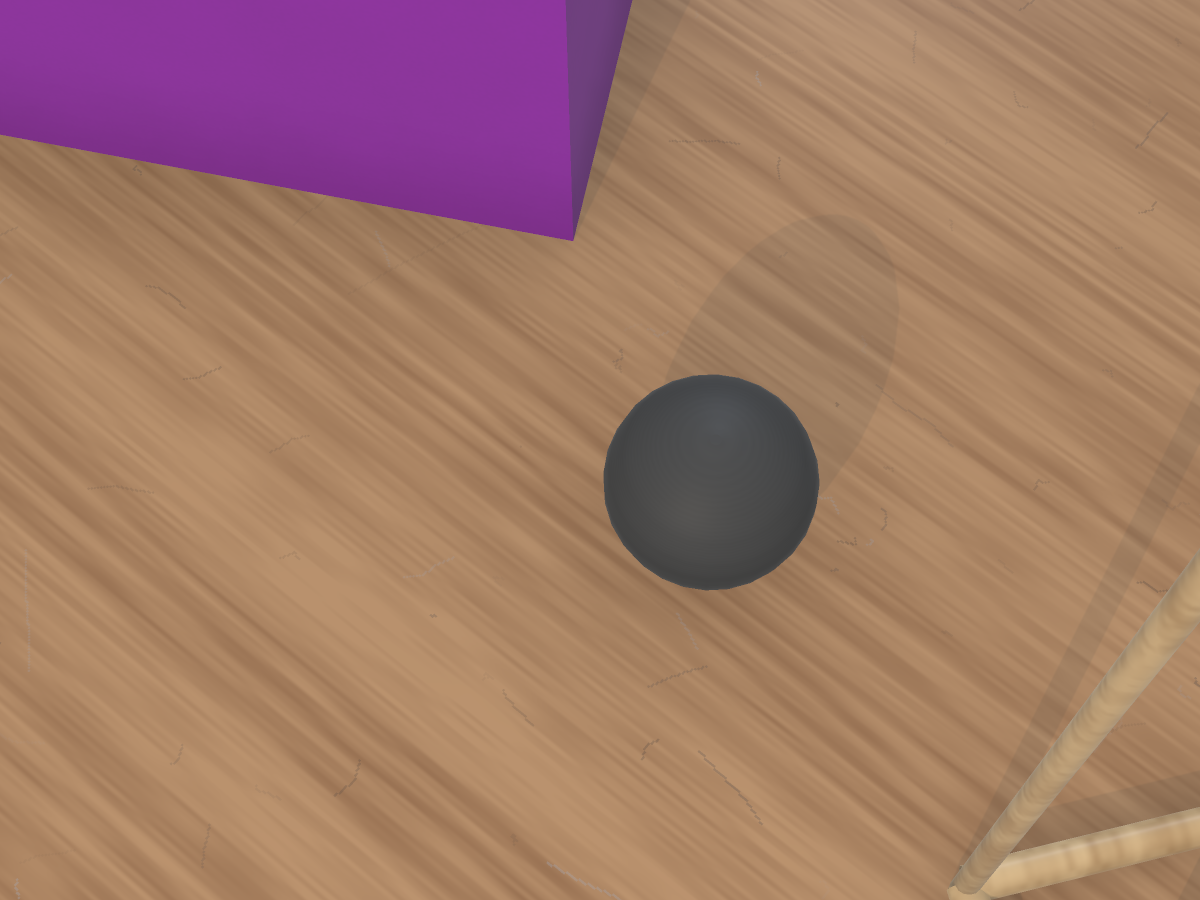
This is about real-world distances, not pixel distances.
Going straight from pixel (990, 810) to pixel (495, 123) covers 157 mm.
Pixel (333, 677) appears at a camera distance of 399 mm.
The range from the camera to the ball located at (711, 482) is 373 mm.
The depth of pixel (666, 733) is 395 mm.
